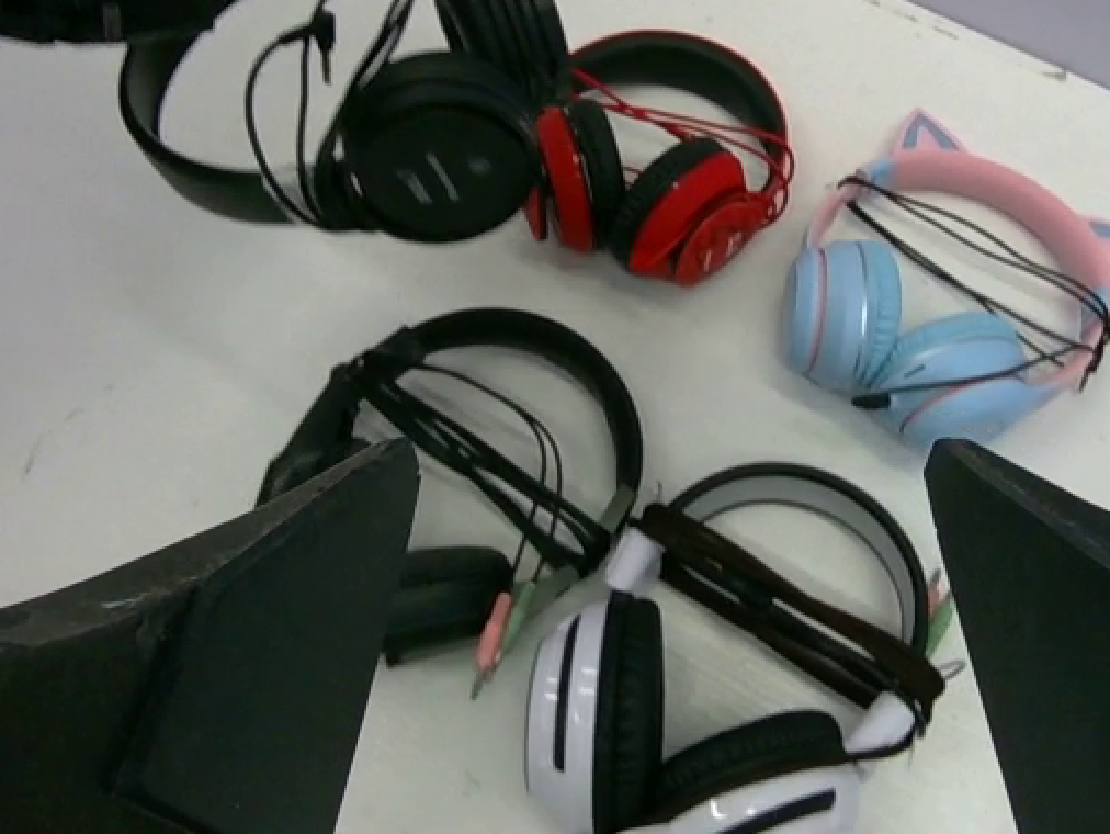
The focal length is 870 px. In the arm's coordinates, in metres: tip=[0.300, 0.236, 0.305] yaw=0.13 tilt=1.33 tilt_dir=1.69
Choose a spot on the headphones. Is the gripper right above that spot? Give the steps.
Headphones: pixel (784, 771)
Spot straight below the gripper: (661, 639)
Offset right in the picture ≈ 0.047 m
Offset up in the picture ≈ -0.050 m
Picture right, in the arm's axes = (cos(yaw), sin(yaw)) = (cos(0.13), sin(0.13)) = (0.992, 0.130)
Picture up, in the arm's axes = (-sin(yaw), cos(yaw)) = (-0.130, 0.992)
Move = offset right × picture right + offset up × picture up = 0.047 × (0.992, 0.130) + (-0.050) × (-0.130, 0.992) = (0.053, -0.043) m
Target = tip + move = (0.300, 0.236) + (0.053, -0.043) = (0.353, 0.193) m
Length of the move = √(0.053² + (-0.043)²) = 0.068 m
Lined up (within 0.02 m)? 0.068 ≥ 0.02, so no
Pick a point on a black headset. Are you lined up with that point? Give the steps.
Black headset: pixel (452, 584)
Spot straight below the gripper: (661, 639)
Offset right in the picture ≈ -0.093 m
Offset up in the picture ≈ 0.025 m
Picture right, in the arm's axes = (cos(yaw), sin(yaw)) = (cos(0.13), sin(0.13)) = (0.992, 0.130)
Picture up, in the arm's axes = (-sin(yaw), cos(yaw)) = (-0.130, 0.992)
Move = offset right × picture right + offset up × picture up = -0.093 × (0.992, 0.130) + 0.025 × (-0.130, 0.992) = (-0.096, 0.013) m
Target = tip + move = (0.300, 0.236) + (-0.096, 0.013) = (0.204, 0.249) m
Length of the move = √((-0.096)² + 0.013²) = 0.097 m
Lined up (within 0.02 m)? 0.097 ≥ 0.02, so no
